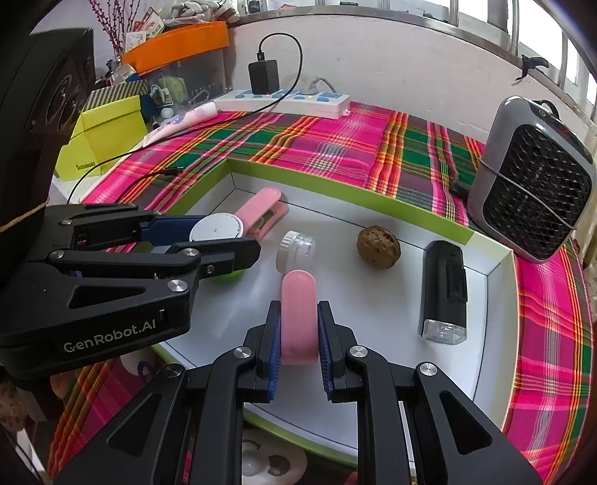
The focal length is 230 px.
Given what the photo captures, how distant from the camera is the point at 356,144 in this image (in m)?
0.254

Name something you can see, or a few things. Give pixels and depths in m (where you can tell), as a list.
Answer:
- cup (216, 228): 0.132 m
- white cap (297, 248): 0.129 m
- walnut (378, 247): 0.131 m
- yellow box (108, 131)
- pink clip (299, 313): 0.105 m
- black flashlight (446, 291): 0.112 m

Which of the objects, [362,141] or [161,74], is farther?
[161,74]

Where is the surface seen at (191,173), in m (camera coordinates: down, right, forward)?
(-0.088, -0.120, 0.234)

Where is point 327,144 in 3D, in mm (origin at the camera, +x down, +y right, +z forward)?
(-125, 37, 252)

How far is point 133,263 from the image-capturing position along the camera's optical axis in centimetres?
6.9

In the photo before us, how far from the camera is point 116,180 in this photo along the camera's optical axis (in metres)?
0.260

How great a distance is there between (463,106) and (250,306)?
515 mm

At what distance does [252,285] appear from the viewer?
5.72 inches

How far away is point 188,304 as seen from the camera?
68 mm

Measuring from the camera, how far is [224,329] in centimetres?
12.8

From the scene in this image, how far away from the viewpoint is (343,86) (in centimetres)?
40.3

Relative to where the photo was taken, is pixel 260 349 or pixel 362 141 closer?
pixel 260 349

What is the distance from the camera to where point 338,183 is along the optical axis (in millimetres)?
150

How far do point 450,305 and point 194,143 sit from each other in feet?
1.167

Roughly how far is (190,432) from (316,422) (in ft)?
0.225

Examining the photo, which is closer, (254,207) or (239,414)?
(239,414)

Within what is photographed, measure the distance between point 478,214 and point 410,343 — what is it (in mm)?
131
